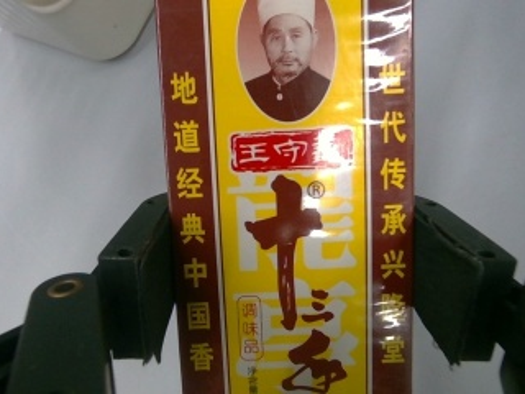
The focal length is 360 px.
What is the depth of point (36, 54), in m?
0.235
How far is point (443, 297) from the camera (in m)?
0.070
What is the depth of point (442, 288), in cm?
7.1
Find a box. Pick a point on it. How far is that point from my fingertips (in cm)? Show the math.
Where the fingertips would meet: at (280, 220), depth ≈ 11.4 cm
Box: at (289, 132), depth ≈ 7.5 cm
Forward = object depth - fingertip depth = 7.5 - 11.4 = -3.9 cm
Right of the fingertips ≈ -0.1 cm
Down from the fingertips ≈ -2.1 cm
Distance = √(forward² + right² + down²) = √((-3.9)² + (-0.1)² + (-2.1)²) = 4.4 cm
